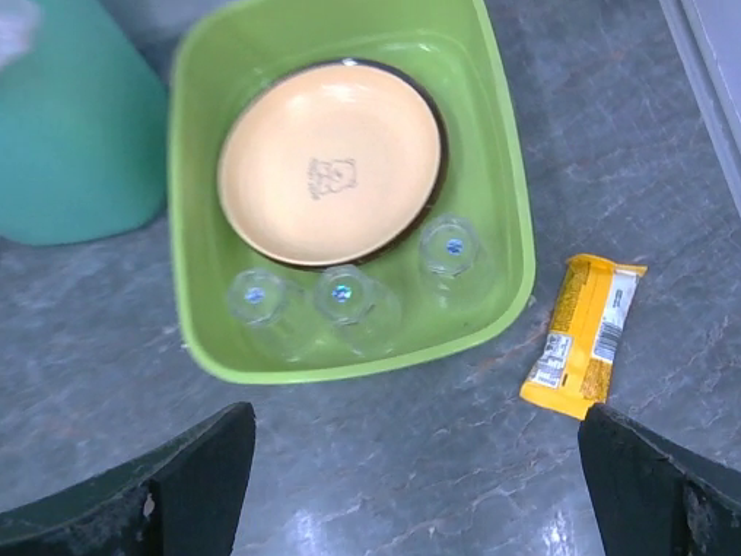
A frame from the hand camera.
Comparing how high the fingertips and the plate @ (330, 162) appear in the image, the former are lower.
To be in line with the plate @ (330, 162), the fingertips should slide 8 cm to the left.
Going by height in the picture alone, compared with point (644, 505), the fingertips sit higher.
